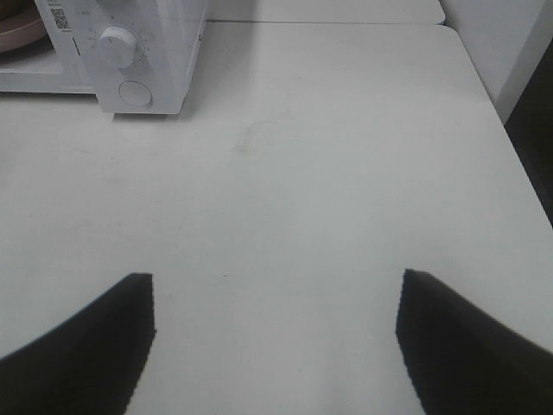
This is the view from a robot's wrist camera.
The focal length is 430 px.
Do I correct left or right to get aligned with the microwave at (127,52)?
left
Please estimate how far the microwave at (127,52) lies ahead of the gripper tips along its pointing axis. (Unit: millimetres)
357 mm
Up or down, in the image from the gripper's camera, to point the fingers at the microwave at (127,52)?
up
